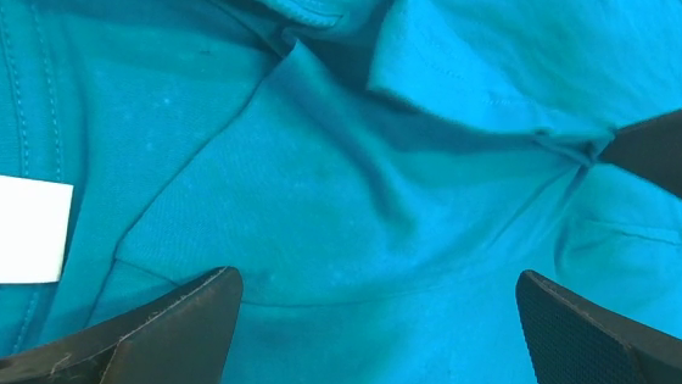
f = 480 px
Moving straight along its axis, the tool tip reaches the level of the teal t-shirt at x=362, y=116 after 0.064 m.
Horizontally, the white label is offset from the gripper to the left.
